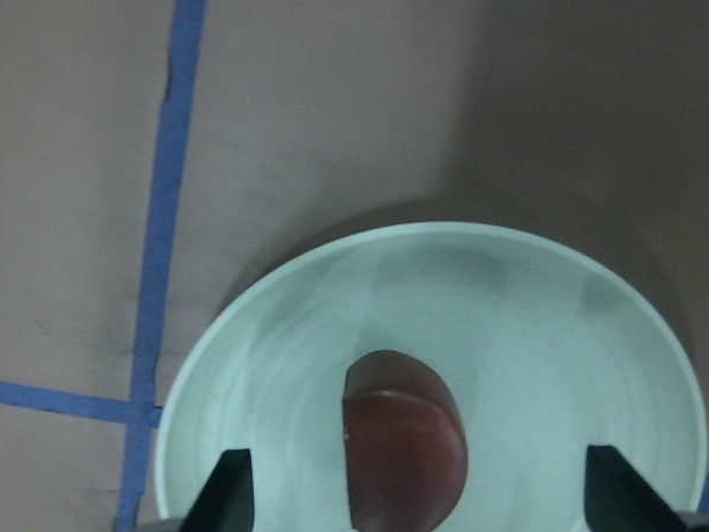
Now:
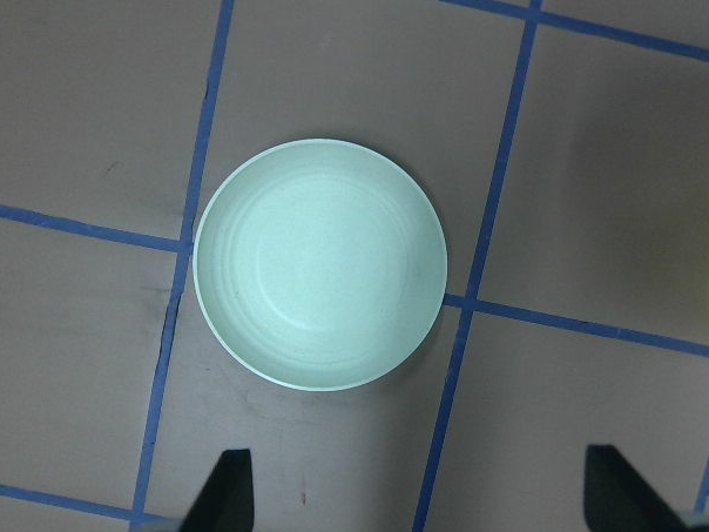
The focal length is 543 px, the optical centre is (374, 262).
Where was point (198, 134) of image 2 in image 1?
[152, 185]
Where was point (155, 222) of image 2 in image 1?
[72, 369]
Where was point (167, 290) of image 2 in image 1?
[110, 493]
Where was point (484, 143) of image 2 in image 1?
out of view
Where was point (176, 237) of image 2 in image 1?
[120, 399]
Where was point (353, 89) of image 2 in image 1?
[520, 83]
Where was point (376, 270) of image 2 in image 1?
[534, 465]
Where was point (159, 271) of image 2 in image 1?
[90, 460]
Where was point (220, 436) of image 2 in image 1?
out of view
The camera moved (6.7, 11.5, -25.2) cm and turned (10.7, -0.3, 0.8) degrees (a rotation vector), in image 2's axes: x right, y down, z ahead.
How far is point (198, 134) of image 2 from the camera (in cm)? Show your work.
Same point in image 1: (152, 185)
Lens distortion: small
Corrected for the turn = (152, 185) rotated by (-10.7, 0.3, -0.8) degrees = (157, 290)
Disparity in y = 290 − 134 = 156 px
Pixels from centre = 290 − 262 = 28 px
Depth = (focal length × move down − pixels from centre × move ahead) / disparity = (543 × 11.5 − 28 × (-25.2)) / 156 = (6244.5 − (-705.6)) / 156 = 6950.1 / 156 = 44.6 cm
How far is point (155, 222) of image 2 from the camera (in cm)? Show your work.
Same point in image 1: (72, 369)
Lens distortion: small
Corrected for the turn = (72, 369) rotated by (-10.7, 0.3, -0.8) degrees = (61, 484)
Disparity in y = 484 − 222 = 262 px
Pixels from centre = 484 − 262 = 222 px
Depth = (focal length × move down − pixels from centre × move ahead) / disparity = (543 × 11.5 − 222 × (-25.2)) / 262 = (6244.5 − (-5594.4)) / 262 = 11838.9 / 262 = 45.2 cm
